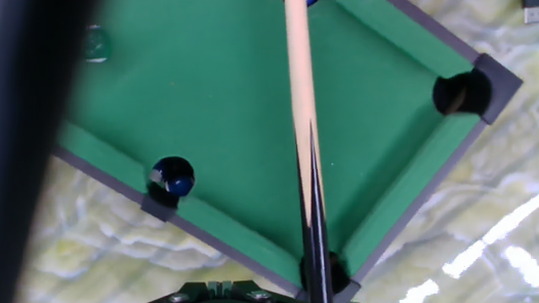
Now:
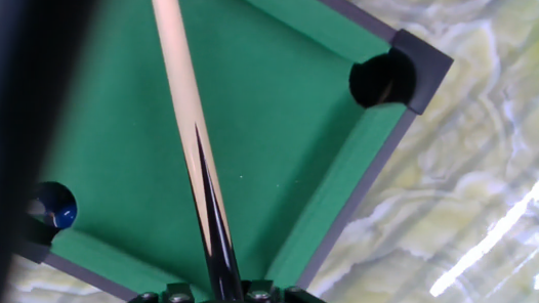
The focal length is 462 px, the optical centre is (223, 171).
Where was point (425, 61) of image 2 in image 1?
[501, 81]
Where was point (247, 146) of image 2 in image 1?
[340, 139]
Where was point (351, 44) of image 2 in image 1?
[442, 62]
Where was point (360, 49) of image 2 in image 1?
[448, 67]
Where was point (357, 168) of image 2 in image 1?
[433, 165]
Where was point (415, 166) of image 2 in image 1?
[468, 164]
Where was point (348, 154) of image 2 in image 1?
[427, 152]
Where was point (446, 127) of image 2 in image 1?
[498, 132]
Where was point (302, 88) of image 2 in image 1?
[393, 94]
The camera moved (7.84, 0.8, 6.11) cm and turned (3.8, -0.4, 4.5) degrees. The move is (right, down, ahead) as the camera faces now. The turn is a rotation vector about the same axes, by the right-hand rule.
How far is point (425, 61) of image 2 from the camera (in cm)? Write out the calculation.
Same point in image 1: (501, 81)
Lens distortion: small
Corrected for the turn = (501, 81) rotated by (-3.8, 0.4, -4.5) degrees = (495, 91)
Disparity in x = 495 − 425 = 70 px
Pixels from centre = 495 − 223 = 272 px
Depth = (focal length × move right − pixels from centre × move ahead) ÷ disparity = (462 × 7.84 − 272 × 6.11) ÷ 70 = (3622.08 − 1661.92) ÷ 70 = 1960.16 ÷ 70 = 28.0 cm
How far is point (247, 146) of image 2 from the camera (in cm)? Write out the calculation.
Same point in image 1: (340, 139)
Lens distortion: small
Corrected for the turn = (340, 139) rotated by (-3.8, 0.4, -4.5) degrees = (341, 160)
Disparity in x = 341 − 247 = 94 px
Pixels from centre = 341 − 223 = 118 px
Depth = (focal length × move right − pixels from centre × move ahead) ÷ disparity = (462 × 7.84 − 118 × 6.11) ÷ 94 = (3622.08 − 720.98) ÷ 94 = 2901.1 ÷ 94 = 30.9 cm
